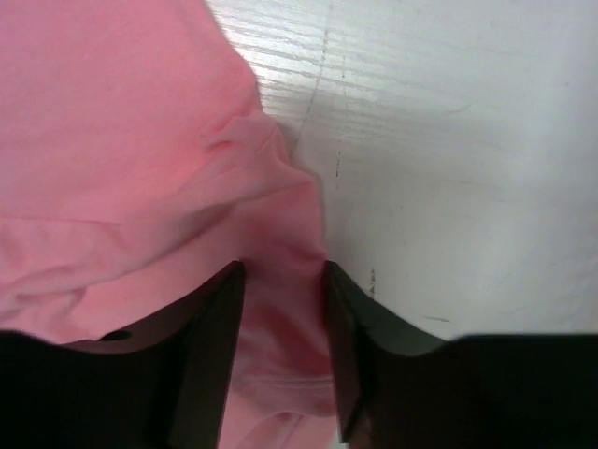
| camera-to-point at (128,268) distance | 14.6 cm |
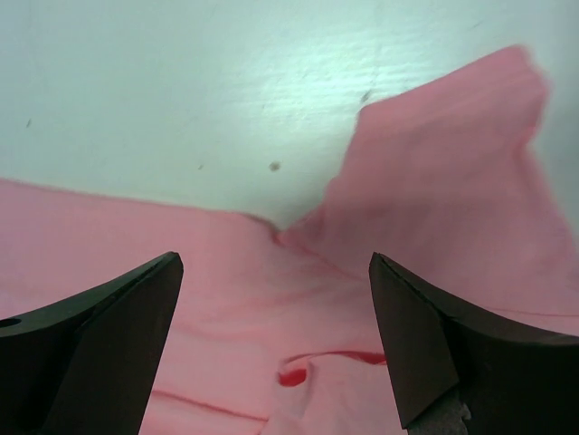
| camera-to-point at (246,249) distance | 26.6 cm |
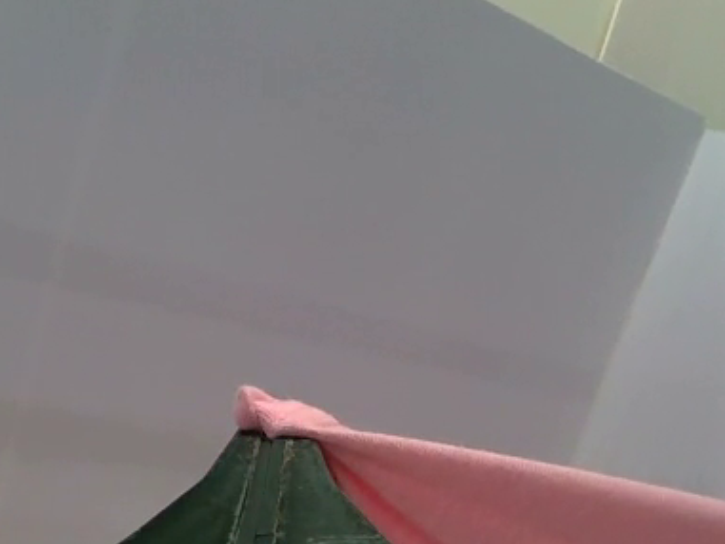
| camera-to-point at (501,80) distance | 95.8 cm |
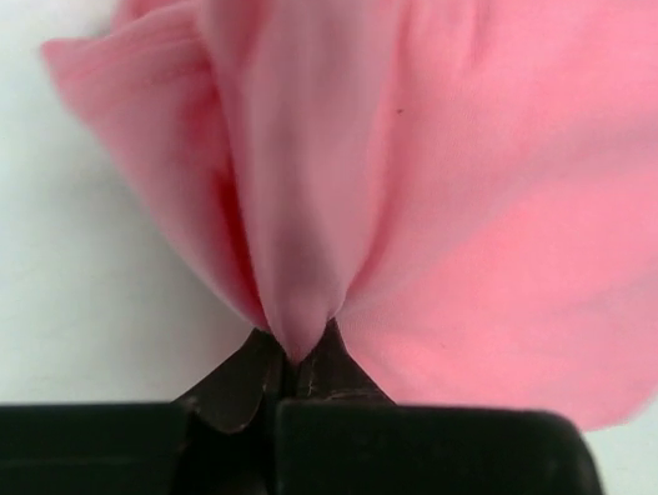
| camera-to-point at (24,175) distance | 13.1 cm |
